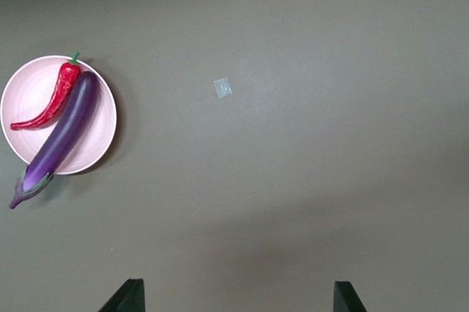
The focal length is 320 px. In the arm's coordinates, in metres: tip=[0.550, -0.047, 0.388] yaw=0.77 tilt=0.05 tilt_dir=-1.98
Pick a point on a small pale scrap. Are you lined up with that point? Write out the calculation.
Small pale scrap: at (222, 85)
Spot straight below the gripper: (265, 177)
Error right in the image ≈ -0.071 m
Error up in the image ≈ 0.158 m
Image right, in the arm's axes = (cos(yaw), sin(yaw)) = (cos(0.77), sin(0.77)) = (0.718, 0.696)
Image up, in the arm's axes = (-sin(yaw), cos(yaw)) = (-0.696, 0.718)
Move = error right × image right + error up × image up = -0.071 × (0.718, 0.696) + 0.158 × (-0.696, 0.718) = (-0.161, 0.064) m
Target = tip + move = (0.550, -0.047) + (-0.161, 0.064) = (0.389, 0.017) m
Distance to move = √((-0.161)² + 0.064²) = 0.173 m
Lined up (within 0.02 m)? 0.173 ≥ 0.02, so no
